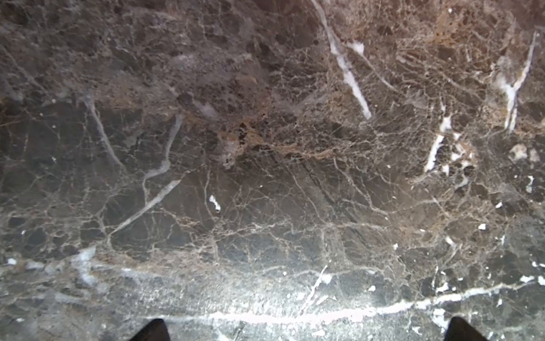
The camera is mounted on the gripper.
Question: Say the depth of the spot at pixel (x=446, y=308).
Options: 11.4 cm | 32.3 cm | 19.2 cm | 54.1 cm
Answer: 19.2 cm

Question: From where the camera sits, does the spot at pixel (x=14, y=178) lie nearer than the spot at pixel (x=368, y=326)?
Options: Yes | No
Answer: Yes

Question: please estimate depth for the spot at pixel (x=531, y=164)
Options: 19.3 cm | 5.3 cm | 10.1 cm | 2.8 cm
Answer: 19.3 cm

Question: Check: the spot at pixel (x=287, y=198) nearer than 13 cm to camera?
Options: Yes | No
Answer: No

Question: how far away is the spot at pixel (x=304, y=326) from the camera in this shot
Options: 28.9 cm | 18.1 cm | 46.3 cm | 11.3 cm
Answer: 18.1 cm

